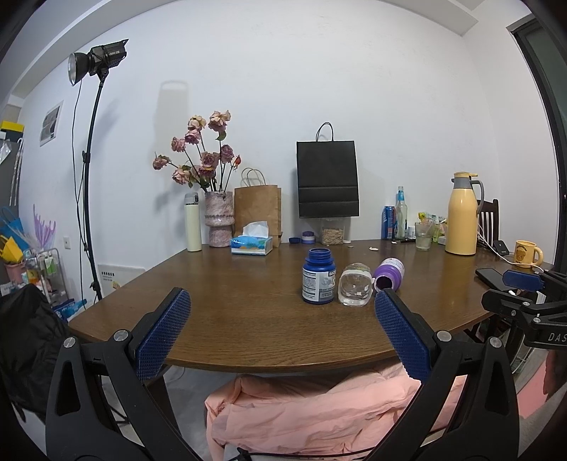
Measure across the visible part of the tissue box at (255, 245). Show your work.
True size ≈ 15.1 cm
Edge pixels: (230, 244), (272, 246)
Apparent size = √((272 - 230)² + (246 - 244)²) = 42 px
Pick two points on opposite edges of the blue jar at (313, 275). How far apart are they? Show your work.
True size ≈ 5.9 cm
Edge pixels: (302, 275), (334, 276)
Apparent size = √((334 - 302)² + (276 - 275)²) = 32 px
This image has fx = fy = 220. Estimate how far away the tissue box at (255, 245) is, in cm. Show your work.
Distance = focal length × true size / apparent size = 220 × 15.1 / 42 = 79.1 cm
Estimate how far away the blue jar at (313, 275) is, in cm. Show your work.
Distance = focal length × true size / apparent size = 220 × 5.9 / 32 = 40.6 cm
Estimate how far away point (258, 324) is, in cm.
32.3
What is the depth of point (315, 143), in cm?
85.7
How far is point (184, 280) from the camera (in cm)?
50.9
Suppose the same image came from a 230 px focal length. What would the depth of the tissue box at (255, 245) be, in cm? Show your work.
Distance = focal length × true size / apparent size = 230 × 15.1 / 42 = 82.7 cm
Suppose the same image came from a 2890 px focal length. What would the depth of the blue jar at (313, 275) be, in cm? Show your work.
Distance = focal length × true size / apparent size = 2890 × 5.9 / 32 = 532.8 cm
